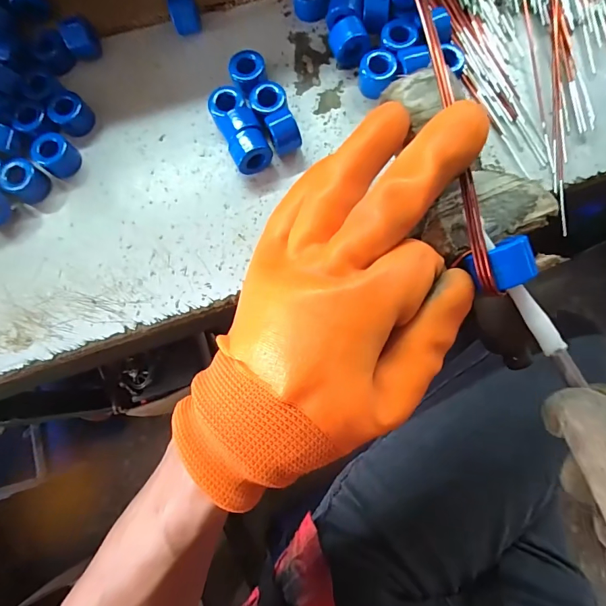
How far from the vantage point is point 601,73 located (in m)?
0.294

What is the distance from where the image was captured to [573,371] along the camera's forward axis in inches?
7.41

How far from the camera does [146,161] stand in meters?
0.305

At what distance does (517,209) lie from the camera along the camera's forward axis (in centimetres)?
18.8

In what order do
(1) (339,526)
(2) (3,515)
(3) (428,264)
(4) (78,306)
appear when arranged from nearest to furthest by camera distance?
(3) (428,264) < (4) (78,306) < (1) (339,526) < (2) (3,515)

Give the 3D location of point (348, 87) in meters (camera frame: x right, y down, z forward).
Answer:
(0.035, -0.166, 0.308)

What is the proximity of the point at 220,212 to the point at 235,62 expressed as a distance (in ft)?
0.374

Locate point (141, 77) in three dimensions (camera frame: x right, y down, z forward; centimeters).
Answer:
(-13.3, -18.5, 32.8)

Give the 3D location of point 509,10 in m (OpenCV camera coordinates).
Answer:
(0.159, -0.224, 0.307)

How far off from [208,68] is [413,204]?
24.5cm

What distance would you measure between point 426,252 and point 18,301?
284mm

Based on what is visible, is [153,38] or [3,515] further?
[3,515]

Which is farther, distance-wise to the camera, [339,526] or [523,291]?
[339,526]

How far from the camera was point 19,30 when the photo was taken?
31.6 centimetres

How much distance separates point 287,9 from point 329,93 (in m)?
0.088

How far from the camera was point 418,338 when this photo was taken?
0.581 feet

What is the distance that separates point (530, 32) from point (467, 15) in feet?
0.160

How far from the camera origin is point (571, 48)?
0.298 meters

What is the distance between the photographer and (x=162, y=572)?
0.708 feet

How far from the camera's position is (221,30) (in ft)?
1.087

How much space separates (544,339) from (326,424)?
4.33 inches

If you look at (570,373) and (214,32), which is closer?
(570,373)

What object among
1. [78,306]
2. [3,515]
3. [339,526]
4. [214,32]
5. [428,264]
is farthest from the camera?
[3,515]
